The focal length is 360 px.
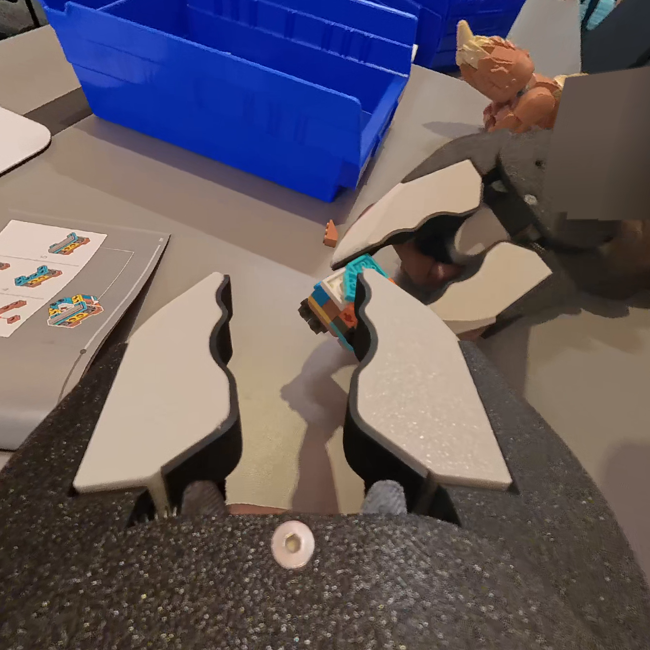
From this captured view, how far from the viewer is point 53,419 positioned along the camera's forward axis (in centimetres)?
7.0

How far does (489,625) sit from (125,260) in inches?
10.89

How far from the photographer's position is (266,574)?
0.05m

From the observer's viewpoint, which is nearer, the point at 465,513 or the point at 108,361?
the point at 465,513

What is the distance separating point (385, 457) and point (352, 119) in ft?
0.83

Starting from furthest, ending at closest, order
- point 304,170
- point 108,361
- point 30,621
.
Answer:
point 304,170, point 108,361, point 30,621

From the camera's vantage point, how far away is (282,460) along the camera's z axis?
0.21 meters

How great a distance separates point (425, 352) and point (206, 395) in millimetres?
53

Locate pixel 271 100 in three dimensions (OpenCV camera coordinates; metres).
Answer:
(-0.042, -0.174, 0.261)

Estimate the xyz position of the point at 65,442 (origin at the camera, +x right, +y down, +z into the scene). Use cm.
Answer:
(-5.0, 2.2, 6.6)

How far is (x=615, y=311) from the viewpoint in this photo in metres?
0.33

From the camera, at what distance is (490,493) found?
0.07m

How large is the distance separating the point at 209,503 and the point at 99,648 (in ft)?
0.07

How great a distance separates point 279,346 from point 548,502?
0.20 meters

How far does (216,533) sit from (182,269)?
24.3 centimetres

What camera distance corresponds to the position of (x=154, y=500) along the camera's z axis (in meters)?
0.06

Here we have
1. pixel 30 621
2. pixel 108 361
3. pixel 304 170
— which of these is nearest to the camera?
pixel 30 621

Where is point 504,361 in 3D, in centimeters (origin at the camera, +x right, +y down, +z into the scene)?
(13.0, 2.5, 28.0)

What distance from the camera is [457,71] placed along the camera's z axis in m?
0.70

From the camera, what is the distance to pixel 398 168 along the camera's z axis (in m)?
0.39

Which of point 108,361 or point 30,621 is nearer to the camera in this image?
point 30,621

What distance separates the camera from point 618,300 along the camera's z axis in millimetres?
337
